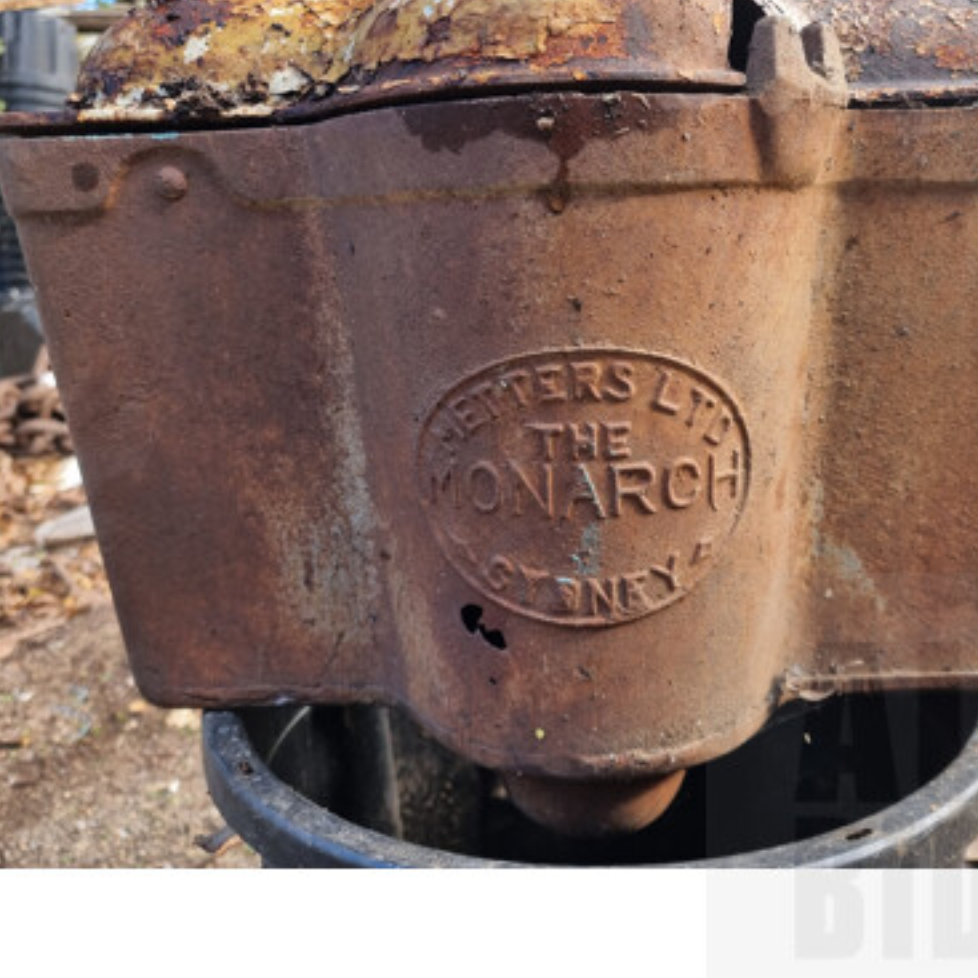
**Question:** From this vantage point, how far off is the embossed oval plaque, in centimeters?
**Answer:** around 57.8 cm

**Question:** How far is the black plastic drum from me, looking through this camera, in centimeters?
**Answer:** around 83.1 cm

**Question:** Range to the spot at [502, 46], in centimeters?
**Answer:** around 55.6 cm

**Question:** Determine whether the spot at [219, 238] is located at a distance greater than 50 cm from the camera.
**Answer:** yes

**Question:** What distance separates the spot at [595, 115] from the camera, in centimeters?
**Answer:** around 54.6 cm

